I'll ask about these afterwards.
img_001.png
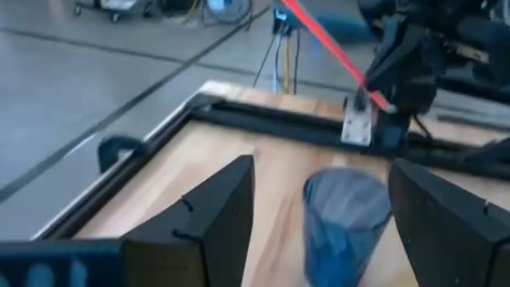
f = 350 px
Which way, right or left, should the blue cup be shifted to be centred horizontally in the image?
left

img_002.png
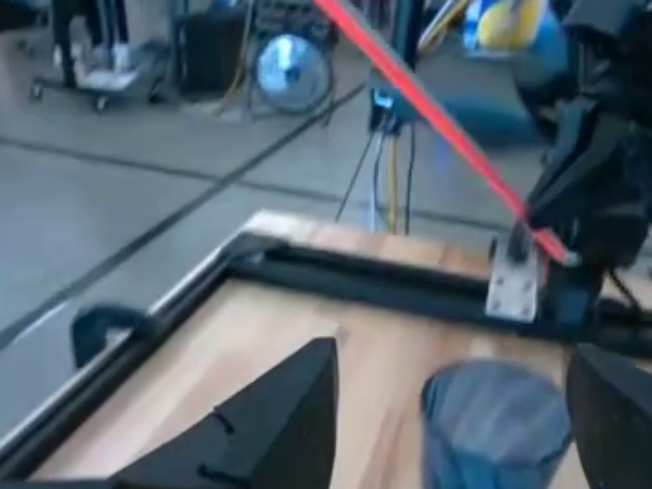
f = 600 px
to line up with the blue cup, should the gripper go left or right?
right

